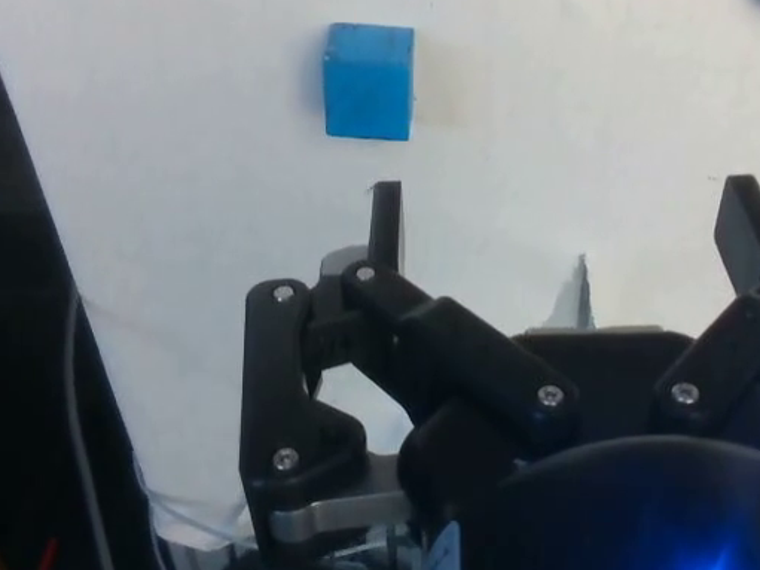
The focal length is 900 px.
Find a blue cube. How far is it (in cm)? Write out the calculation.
Position in the image: (368, 58)
Edge pixels: (368, 26), (368, 137)
Size in pixels = 137 − 26 = 111 px
Actual size ≈ 6.6 cm
Depth = focal length × actual size ÷ size in pixels = 900 × 6.6 ÷ 111 = 53.5 cm
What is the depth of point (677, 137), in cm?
58.9
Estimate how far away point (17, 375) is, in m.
1.347
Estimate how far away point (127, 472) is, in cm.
102.7
